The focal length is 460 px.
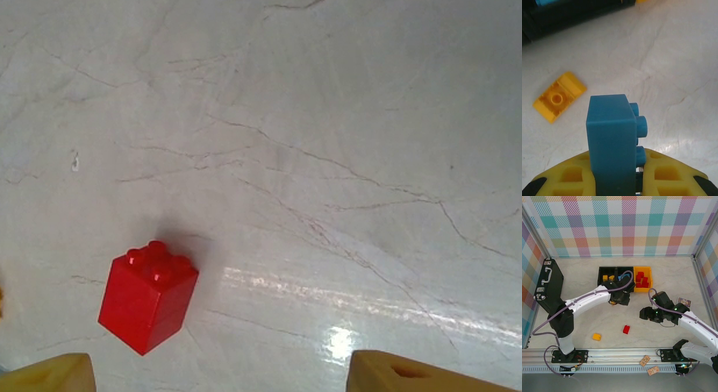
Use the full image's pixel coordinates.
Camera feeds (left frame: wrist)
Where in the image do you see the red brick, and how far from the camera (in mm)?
[147, 299], 205 mm

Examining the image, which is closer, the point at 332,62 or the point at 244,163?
the point at 332,62

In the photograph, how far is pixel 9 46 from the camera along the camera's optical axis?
263 millimetres

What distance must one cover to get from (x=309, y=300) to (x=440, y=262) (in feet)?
0.188

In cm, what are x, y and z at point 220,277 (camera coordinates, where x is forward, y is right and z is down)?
(22.4, -2.0, 4.0)

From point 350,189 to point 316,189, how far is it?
0.046ft

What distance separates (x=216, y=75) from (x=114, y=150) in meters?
0.074

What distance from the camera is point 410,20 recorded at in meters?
0.168

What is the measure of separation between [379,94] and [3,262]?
0.894 feet

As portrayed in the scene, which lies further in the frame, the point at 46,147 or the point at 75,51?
the point at 46,147

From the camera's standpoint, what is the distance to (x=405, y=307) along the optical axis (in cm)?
18.7

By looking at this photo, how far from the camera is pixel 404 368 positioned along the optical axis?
8.4 centimetres

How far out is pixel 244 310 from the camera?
0.221m

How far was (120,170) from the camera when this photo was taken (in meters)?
0.241

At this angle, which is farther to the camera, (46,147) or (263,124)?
(46,147)

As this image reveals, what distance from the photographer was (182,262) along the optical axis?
224mm

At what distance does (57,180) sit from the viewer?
0.867 feet

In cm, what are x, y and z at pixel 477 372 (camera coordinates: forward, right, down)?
(18.0, 8.1, 6.7)
